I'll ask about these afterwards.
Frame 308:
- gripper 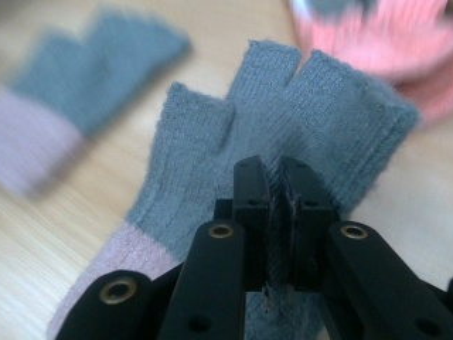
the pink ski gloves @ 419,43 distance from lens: 14.9 cm.
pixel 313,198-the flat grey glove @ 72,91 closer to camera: Pixel 313,198.
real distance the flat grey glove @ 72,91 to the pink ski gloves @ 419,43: 20.7 cm.
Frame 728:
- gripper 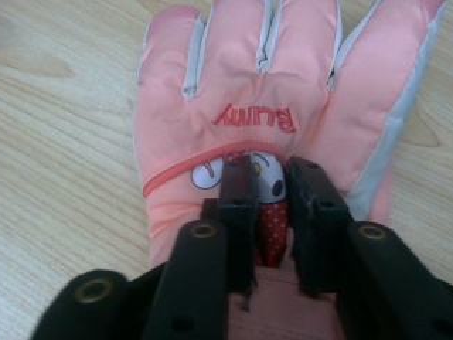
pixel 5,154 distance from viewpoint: 12.7 cm.
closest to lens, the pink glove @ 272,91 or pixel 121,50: The pink glove @ 272,91.
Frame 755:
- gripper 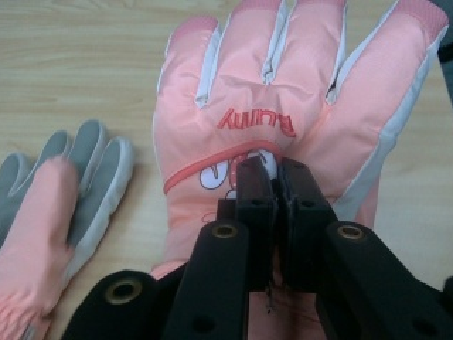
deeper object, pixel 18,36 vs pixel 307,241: Pixel 18,36.
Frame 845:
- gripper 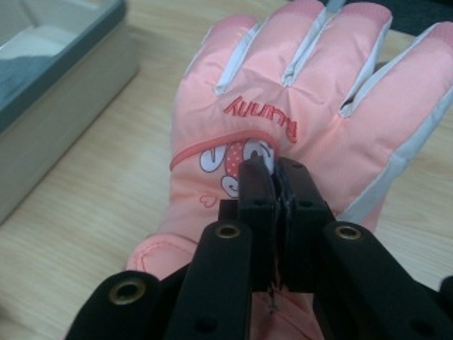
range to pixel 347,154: 12.9 cm.
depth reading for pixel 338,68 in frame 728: 10.7 cm.
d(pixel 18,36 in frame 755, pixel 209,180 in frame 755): 41.7 cm.
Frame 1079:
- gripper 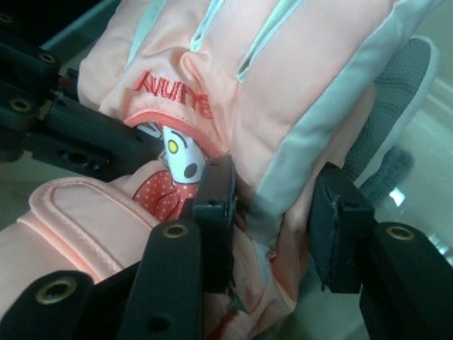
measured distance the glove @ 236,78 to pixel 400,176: 12.2 cm.
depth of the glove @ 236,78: 8.7 cm.
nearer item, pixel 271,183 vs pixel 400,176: Pixel 271,183.
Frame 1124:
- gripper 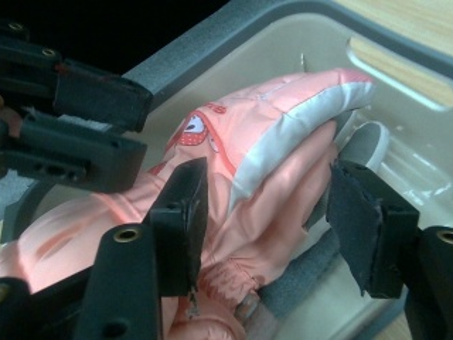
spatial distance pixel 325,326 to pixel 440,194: 12.0 cm.
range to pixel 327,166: 16.5 cm.
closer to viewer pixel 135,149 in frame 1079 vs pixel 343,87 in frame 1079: Pixel 343,87 in frame 1079.
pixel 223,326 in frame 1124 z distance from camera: 13.3 cm.
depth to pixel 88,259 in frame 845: 25.5 cm.
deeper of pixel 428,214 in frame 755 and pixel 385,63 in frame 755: Pixel 428,214 in frame 755.
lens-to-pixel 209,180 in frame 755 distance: 13.2 cm.
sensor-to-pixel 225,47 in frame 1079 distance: 9.0 cm.
